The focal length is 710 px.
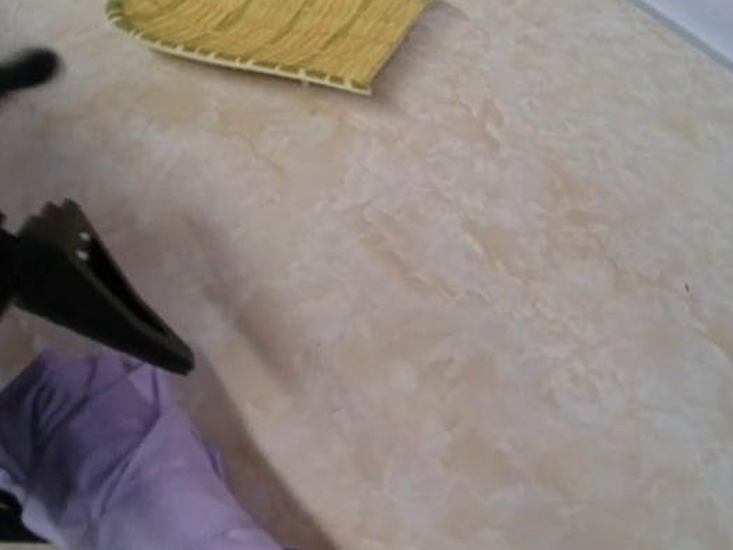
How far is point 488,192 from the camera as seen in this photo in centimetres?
42.2

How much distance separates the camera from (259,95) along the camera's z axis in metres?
0.465

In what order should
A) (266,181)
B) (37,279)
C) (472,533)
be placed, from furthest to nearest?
(266,181) → (472,533) → (37,279)

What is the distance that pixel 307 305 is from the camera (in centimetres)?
37.0

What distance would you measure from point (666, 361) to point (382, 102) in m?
0.241

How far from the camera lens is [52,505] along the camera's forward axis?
252 mm

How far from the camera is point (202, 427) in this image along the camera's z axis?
0.328 metres

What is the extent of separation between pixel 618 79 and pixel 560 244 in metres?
0.169

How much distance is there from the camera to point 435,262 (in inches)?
15.35

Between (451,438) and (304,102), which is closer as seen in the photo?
(451,438)

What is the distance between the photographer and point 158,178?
0.419 metres

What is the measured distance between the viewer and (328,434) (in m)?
0.329

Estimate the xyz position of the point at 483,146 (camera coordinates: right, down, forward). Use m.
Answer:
(0.074, -0.081, 0.444)

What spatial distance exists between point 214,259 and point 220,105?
0.416 feet

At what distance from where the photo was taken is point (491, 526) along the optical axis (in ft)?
1.004

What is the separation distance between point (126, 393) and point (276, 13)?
33.3 cm

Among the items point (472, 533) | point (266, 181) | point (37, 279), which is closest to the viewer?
point (37, 279)

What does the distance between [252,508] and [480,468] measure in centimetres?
10.6

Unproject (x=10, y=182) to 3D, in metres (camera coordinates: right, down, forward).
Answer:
(-0.221, -0.058, 0.414)

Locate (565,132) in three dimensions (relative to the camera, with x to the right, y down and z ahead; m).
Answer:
(0.130, -0.094, 0.455)

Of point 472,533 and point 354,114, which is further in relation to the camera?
point 354,114

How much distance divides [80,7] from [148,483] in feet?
1.394

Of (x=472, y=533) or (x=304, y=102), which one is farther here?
(x=304, y=102)
